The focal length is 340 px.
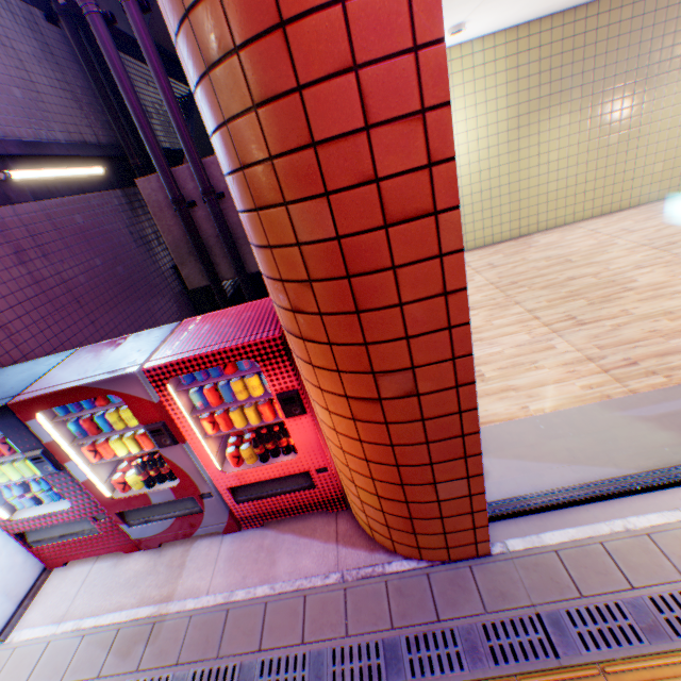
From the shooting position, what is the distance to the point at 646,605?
2.27 meters

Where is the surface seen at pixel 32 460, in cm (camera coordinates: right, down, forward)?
(-265, 103, 293)

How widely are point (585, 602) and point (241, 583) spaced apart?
2734mm

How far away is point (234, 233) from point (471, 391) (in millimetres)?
5638

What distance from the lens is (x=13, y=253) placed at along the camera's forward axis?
4375 mm

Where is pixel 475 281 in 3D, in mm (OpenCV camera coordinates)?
(2934, -1287, 7422)

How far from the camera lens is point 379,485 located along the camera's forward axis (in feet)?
8.23

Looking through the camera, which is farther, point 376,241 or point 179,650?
point 179,650

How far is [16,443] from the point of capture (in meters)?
2.87

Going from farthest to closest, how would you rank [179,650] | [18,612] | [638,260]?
[638,260] → [18,612] → [179,650]

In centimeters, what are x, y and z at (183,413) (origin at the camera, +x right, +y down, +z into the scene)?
(-129, 60, 279)

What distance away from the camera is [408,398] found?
6.56 ft

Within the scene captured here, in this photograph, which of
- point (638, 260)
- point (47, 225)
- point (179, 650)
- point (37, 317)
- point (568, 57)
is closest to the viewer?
point (179, 650)

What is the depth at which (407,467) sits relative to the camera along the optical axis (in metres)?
2.30

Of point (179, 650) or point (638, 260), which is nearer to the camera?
point (179, 650)

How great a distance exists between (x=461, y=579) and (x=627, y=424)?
2.37 meters

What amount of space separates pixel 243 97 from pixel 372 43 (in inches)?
22.2

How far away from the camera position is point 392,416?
2088 mm

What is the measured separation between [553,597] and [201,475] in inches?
116

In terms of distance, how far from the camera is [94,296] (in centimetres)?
553

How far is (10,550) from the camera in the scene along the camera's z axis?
3410 millimetres

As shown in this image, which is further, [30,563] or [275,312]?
[30,563]

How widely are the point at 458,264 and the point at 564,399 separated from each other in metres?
3.30
